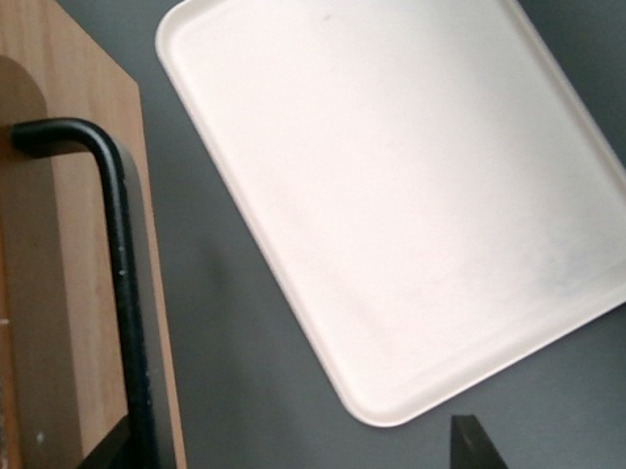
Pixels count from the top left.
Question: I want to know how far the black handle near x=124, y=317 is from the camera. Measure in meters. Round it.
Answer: Close to 0.13 m.

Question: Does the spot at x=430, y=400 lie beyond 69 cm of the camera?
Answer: No.

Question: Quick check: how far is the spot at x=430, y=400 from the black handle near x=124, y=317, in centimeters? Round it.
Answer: About 31 cm, straight-line.

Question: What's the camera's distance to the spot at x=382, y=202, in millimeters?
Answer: Looks like 404 mm.

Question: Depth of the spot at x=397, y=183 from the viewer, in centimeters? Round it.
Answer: That's 40 cm.

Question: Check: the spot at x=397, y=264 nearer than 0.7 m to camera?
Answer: Yes.

